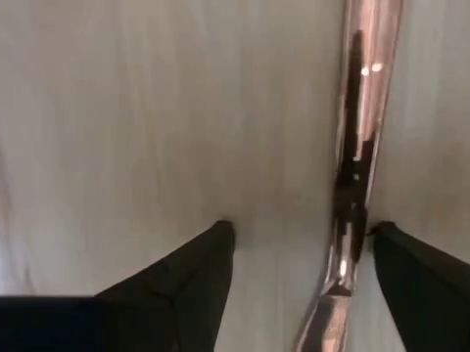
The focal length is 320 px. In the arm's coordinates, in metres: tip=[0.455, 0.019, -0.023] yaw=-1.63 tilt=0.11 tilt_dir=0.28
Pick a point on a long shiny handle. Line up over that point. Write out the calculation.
Long shiny handle: pixel (358, 147)
Where the gripper would land: (307, 231)
Error right in the picture ≈ 0.011 m
Error up in the picture ≈ 0.032 m
Picture right, in the arm's axes = (cos(yaw), sin(yaw)) = (cos(-1.63), sin(-1.63)) = (-0.059, -0.998)
Picture up, in the arm's axes = (-sin(yaw), cos(yaw)) = (0.998, -0.059)
Move = error right · picture right + error up · picture up = 0.011 · (-0.059, -0.998) + 0.032 · (0.998, -0.059) = (0.031, -0.013) m
Target = tip + move = (0.455, 0.019) + (0.031, -0.013) = (0.486, 0.006) m
Length of the move = √(0.031² + (-0.013)²) = 0.034 m
Lined up already (within 0.02 m)? 0.034 ≥ 0.02, so no
